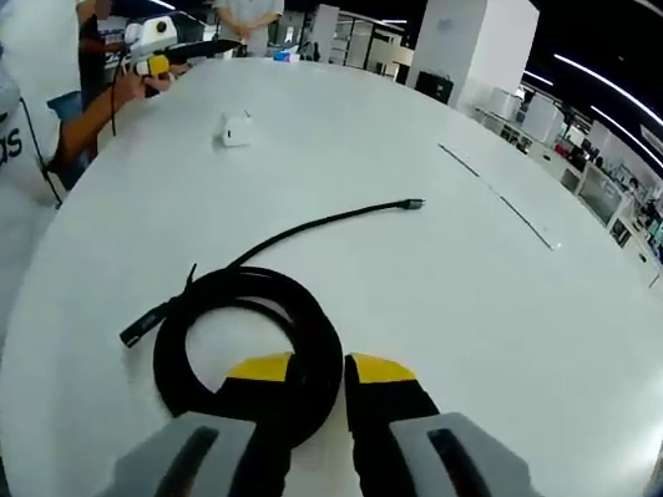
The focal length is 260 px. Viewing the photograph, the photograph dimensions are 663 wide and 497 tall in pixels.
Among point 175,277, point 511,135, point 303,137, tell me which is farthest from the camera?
point 511,135

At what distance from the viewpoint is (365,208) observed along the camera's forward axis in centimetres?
22.9

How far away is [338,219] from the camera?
21.4 cm

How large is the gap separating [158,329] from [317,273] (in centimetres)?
10.3

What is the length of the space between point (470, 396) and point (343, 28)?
7.352 m

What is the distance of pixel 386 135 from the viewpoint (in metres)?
0.422

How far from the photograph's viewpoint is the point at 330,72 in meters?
1.096

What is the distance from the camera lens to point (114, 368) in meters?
0.090

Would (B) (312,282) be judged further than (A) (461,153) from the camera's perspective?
No

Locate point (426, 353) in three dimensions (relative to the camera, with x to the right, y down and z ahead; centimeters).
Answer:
(5.6, 6.1, 13.9)

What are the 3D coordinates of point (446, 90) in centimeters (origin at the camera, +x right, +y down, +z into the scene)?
(127.9, -171.2, 229.8)

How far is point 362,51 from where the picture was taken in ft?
17.323

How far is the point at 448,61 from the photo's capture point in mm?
2232

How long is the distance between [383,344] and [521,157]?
93.0 centimetres

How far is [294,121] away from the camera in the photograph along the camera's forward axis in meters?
0.387

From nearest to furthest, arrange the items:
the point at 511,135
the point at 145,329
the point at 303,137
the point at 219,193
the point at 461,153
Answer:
the point at 145,329 < the point at 219,193 < the point at 303,137 < the point at 461,153 < the point at 511,135

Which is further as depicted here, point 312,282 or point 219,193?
point 219,193

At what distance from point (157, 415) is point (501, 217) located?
388 millimetres

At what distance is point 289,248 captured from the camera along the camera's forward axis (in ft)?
0.589

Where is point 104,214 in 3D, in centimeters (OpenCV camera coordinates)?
(-19.3, -2.8, 16.1)

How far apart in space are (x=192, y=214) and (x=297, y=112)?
1.092 feet

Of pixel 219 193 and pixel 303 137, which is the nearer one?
pixel 219 193

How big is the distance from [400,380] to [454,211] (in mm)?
232
